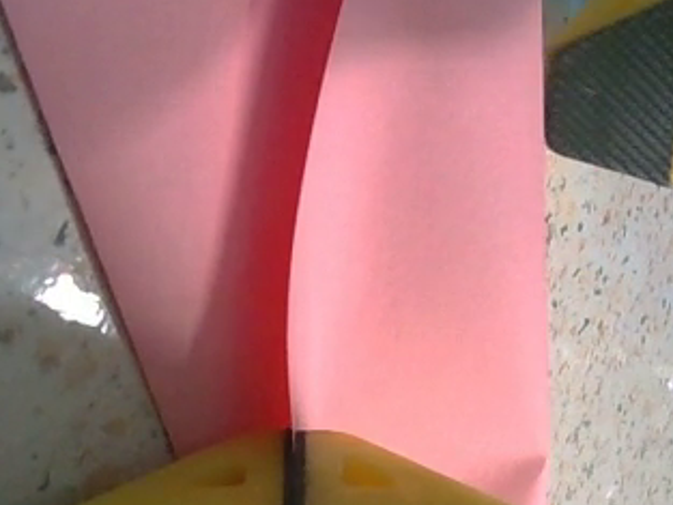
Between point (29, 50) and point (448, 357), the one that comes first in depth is point (29, 50).
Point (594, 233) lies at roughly 170 mm from the camera.
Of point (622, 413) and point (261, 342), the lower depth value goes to point (261, 342).
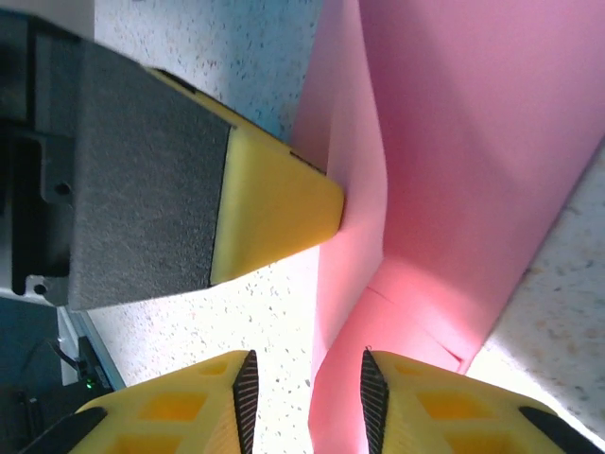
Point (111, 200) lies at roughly 79 mm from the camera.
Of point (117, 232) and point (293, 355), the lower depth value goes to point (117, 232).
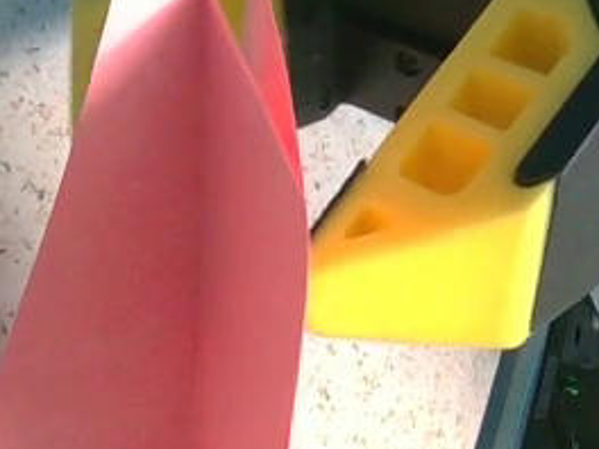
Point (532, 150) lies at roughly 124 mm from the camera.
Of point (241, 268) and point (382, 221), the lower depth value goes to point (241, 268).
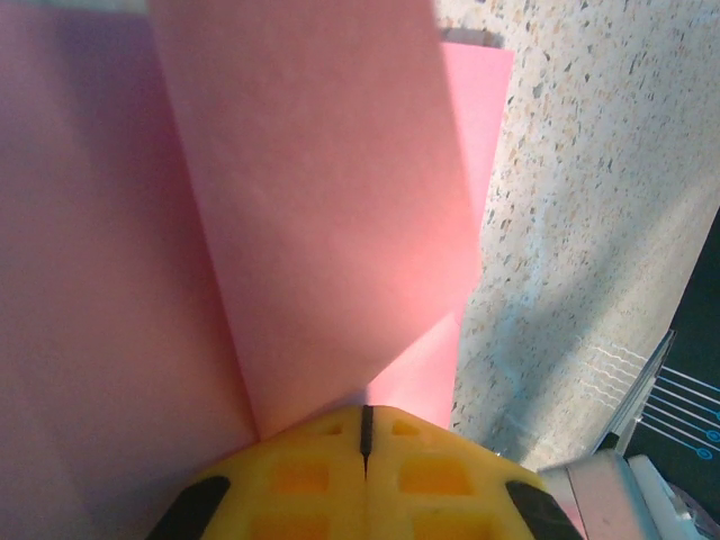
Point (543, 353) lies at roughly 179 mm from the camera.
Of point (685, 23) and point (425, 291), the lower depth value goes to point (425, 291).
